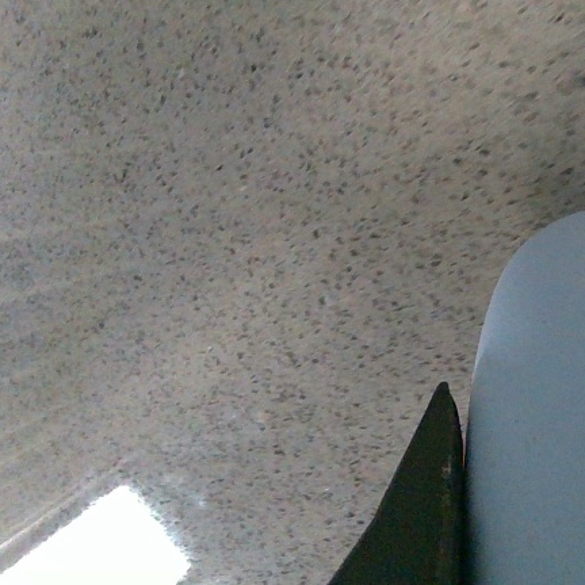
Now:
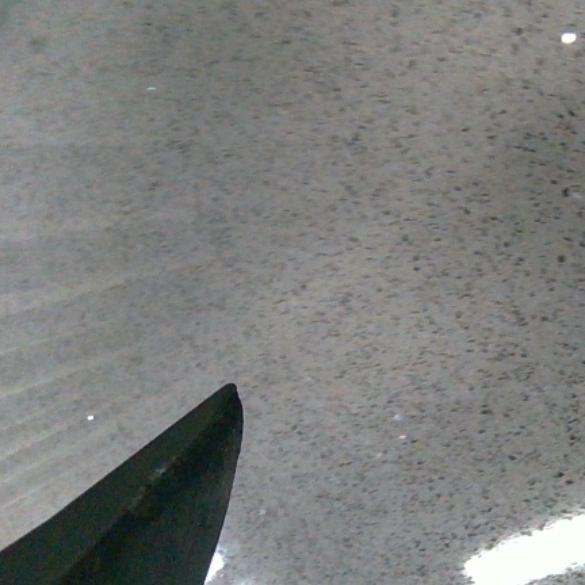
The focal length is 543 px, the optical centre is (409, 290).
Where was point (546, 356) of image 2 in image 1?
[321, 399]
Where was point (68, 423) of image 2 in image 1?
out of view
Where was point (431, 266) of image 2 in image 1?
[209, 305]
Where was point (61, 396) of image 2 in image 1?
out of view
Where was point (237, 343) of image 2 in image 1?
[51, 378]
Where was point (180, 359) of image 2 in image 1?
[3, 394]
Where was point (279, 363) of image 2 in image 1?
[91, 400]
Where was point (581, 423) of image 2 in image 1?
[359, 466]
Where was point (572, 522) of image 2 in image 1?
hidden
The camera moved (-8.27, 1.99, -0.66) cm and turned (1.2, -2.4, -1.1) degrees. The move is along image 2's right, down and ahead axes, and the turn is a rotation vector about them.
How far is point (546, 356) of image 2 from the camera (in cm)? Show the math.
Match in image 1: (321, 399)
Lens distortion: small
Corrected for the turn = (321, 399) rotated by (-1.2, 2.4, 1.1) degrees = (342, 409)
Parallax in x = 342 - 546 = -204 px
Pixels from centre = 342 - 409 = -67 px
Depth = (focal length · move right - pixels from centre · move ahead) / parallax = (543 · (-8.27) - (-67) · (-0.66)) / (-204) = (-4490.61 - 44.22) / (-204) = -4534.83 / (-204) = 22.2 cm
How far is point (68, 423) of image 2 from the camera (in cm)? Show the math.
Match in image 1: out of view, so can't triangulate
Depth by eye ≈ 38.4 cm
